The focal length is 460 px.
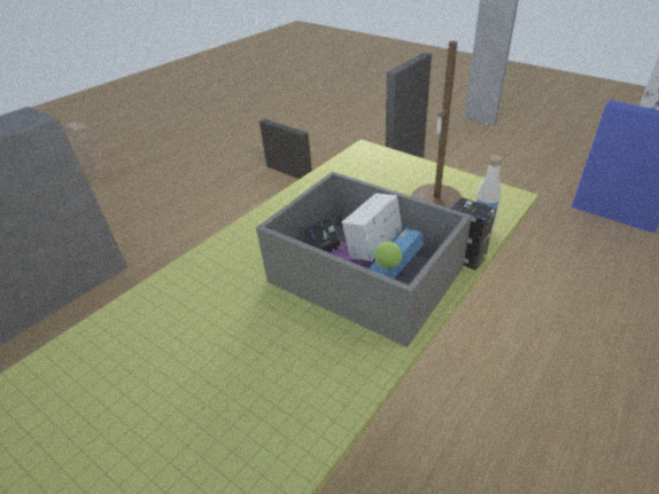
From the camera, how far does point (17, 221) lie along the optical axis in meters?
2.159

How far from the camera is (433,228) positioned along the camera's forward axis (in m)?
1.139

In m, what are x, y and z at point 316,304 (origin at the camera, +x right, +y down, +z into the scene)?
(-0.029, 0.137, 1.106)

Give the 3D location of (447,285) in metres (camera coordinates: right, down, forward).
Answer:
(0.286, 0.094, 1.096)

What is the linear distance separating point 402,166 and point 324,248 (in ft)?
2.009

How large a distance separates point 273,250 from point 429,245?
0.397m

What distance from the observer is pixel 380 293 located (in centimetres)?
94.2

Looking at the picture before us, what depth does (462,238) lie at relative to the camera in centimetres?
106.5

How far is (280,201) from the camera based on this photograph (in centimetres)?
147.1

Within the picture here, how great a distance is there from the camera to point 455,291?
1.110 metres

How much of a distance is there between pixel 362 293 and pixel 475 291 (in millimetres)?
1535

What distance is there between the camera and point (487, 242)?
1.148 m

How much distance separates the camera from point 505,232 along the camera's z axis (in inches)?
50.42

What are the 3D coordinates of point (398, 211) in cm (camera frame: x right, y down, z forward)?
(17.7, -8.9, 115.6)

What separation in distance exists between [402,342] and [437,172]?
0.586 metres

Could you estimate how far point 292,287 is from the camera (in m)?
1.126

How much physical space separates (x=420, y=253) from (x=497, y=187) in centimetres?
26.3
